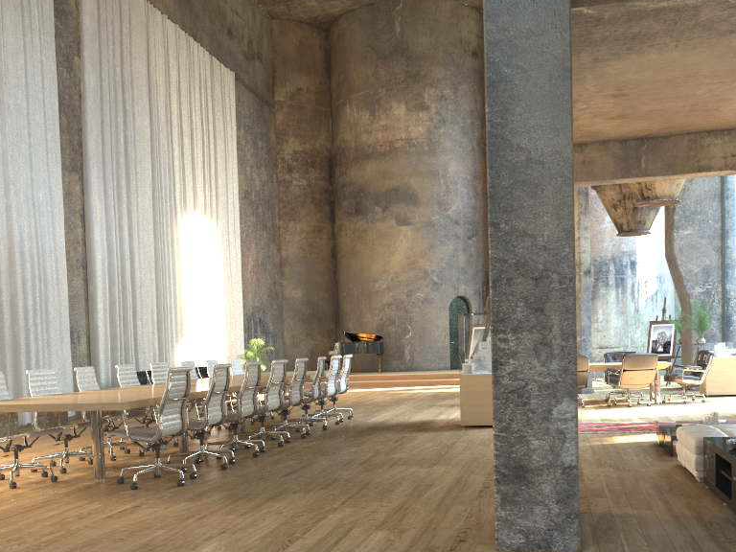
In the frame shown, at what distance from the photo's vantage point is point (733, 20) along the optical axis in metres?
7.76

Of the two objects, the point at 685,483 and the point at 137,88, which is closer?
the point at 685,483

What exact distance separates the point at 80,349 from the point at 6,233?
9.49ft

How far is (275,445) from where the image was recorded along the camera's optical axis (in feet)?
32.5

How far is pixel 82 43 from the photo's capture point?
16.2 m

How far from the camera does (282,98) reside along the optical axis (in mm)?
27814

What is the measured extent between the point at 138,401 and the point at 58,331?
27.3ft

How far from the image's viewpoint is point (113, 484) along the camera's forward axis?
7.22 m

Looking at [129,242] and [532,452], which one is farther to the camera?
[129,242]

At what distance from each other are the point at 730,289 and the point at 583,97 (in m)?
17.9

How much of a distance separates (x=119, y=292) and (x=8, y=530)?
1154 cm

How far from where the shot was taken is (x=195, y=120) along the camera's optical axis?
826 inches

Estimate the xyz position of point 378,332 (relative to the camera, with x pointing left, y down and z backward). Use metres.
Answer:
(-0.32, 1.75, -26.33)

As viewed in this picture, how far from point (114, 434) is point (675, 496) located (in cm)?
453

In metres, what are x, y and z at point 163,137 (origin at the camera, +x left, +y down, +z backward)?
(4.53, -3.02, -19.15)

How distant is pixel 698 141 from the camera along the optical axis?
1180 cm

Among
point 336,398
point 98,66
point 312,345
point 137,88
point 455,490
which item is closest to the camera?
point 455,490

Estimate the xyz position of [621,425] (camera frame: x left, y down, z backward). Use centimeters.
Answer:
(-328, 193, -1080)

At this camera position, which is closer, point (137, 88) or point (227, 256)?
point (137, 88)

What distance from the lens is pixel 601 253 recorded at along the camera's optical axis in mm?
24983

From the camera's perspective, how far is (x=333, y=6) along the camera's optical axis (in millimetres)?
27178

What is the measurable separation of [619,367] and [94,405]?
10.0 meters

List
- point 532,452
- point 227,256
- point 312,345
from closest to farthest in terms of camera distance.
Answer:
point 532,452
point 227,256
point 312,345
